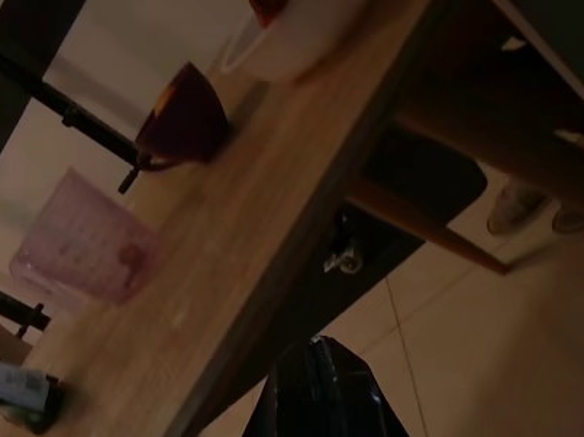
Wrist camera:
1. Jaw opening for the red cup at (x=184, y=107)? No need to be exact.
7 centimetres
